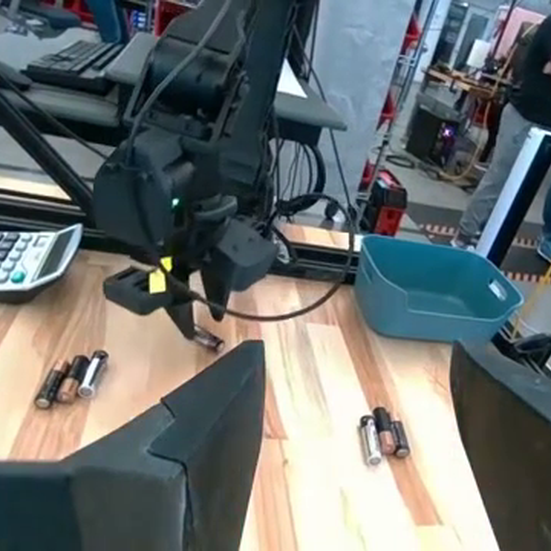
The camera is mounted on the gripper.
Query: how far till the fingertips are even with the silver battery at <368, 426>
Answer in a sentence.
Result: The axial distance from the jaws to the silver battery at <368, 426> is 0.293 meters.
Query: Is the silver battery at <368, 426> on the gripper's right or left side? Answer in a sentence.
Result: Relative to my fingers, the silver battery at <368, 426> is on my right.
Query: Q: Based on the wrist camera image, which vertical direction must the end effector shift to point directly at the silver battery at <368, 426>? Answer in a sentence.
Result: To face the silver battery at <368, 426> head-on, the arm should shift in its camera frame down.
